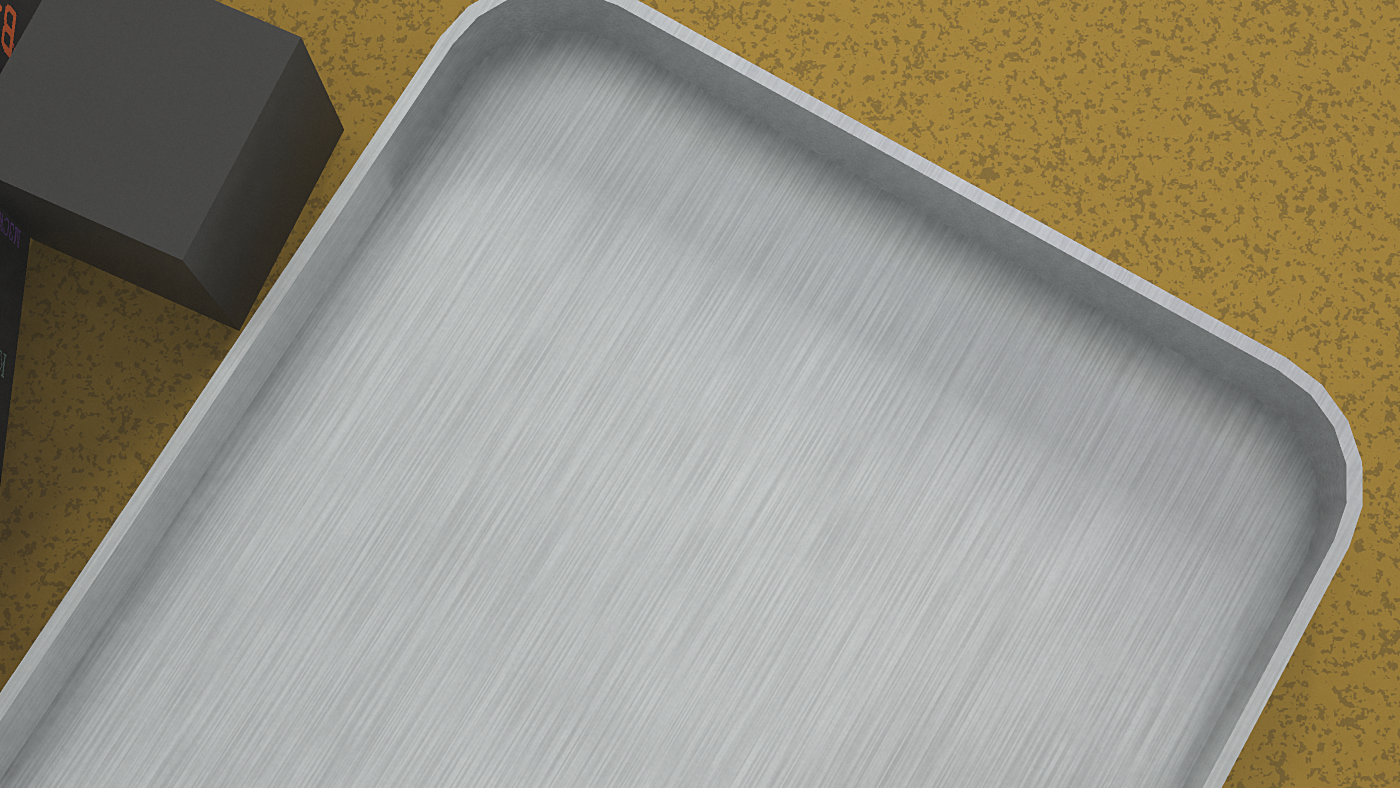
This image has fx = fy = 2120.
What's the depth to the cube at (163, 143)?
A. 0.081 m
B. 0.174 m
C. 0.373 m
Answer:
C. 0.373 m
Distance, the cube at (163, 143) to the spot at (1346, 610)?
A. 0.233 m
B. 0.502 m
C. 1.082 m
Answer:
A. 0.233 m
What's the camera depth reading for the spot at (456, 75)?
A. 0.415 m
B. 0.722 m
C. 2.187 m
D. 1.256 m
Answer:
A. 0.415 m
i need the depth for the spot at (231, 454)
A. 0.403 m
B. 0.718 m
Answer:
A. 0.403 m
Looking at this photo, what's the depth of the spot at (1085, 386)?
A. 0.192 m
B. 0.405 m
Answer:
B. 0.405 m
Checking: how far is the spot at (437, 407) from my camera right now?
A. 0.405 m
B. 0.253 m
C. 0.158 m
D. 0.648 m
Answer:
A. 0.405 m
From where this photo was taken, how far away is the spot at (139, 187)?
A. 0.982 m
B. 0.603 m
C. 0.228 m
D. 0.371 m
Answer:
D. 0.371 m
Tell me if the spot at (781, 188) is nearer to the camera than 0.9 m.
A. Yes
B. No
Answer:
A. Yes
